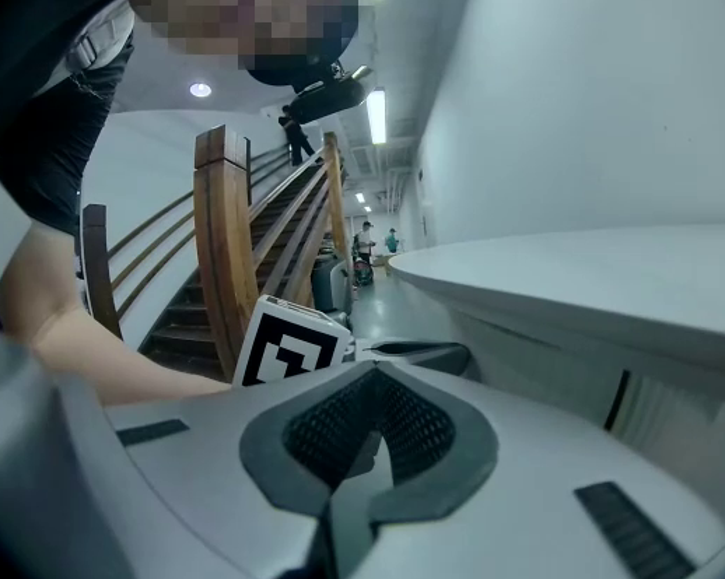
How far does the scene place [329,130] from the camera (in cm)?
258.1

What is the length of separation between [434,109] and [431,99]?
0.147 m

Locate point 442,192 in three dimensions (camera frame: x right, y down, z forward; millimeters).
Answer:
(907, -1096, 2118)

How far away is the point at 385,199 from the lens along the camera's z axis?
5422mm

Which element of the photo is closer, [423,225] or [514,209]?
[514,209]

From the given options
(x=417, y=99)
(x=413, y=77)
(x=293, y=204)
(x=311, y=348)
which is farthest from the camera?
(x=417, y=99)

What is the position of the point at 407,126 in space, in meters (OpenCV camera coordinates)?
(0.725, -2.738, 2.873)

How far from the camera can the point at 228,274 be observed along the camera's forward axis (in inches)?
28.31

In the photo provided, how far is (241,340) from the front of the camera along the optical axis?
2.526ft

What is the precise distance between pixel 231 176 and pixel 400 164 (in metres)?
4.342

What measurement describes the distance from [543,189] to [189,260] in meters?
2.955

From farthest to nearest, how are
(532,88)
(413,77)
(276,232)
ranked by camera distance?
1. (413,77)
2. (276,232)
3. (532,88)

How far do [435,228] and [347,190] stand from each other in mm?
3239

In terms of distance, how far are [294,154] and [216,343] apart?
5.465 m

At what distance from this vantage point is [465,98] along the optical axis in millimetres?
1023

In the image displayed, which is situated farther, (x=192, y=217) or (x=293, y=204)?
(x=192, y=217)

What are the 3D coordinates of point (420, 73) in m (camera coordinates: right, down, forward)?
(0.607, -2.437, 1.602)

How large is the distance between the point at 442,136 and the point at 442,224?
1.016 m

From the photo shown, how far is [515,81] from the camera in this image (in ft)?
1.695

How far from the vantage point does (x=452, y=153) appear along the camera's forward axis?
5.119 ft

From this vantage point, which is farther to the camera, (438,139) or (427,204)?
(427,204)

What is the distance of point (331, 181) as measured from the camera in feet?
8.890

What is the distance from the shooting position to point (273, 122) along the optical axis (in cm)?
390.0
